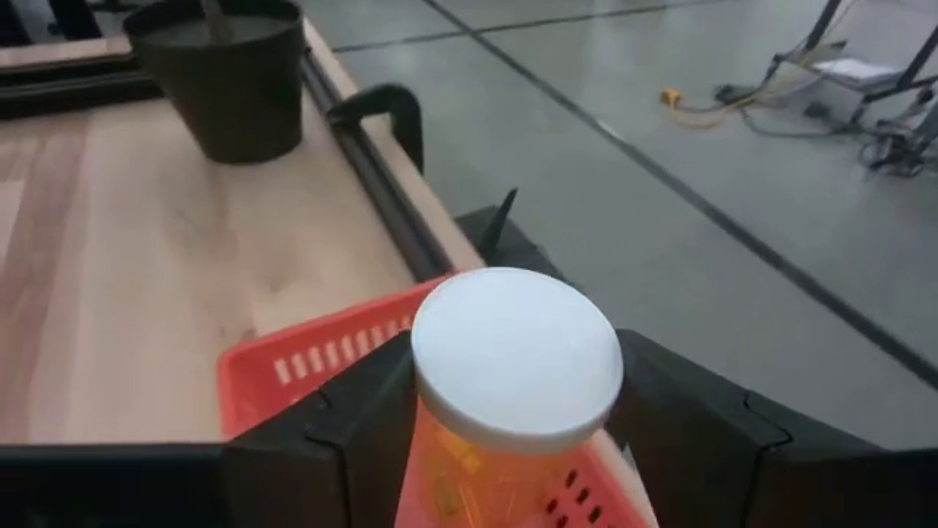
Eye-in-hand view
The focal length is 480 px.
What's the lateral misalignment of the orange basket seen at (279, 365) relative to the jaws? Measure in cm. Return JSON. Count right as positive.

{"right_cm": -9.5}

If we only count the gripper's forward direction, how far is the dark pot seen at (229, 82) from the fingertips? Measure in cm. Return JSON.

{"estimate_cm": 24.8}

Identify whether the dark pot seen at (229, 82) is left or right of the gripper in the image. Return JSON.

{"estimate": "left"}

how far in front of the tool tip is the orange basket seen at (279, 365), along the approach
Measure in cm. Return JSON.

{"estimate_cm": 8.5}

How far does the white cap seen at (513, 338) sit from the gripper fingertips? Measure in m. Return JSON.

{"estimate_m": 0.008}

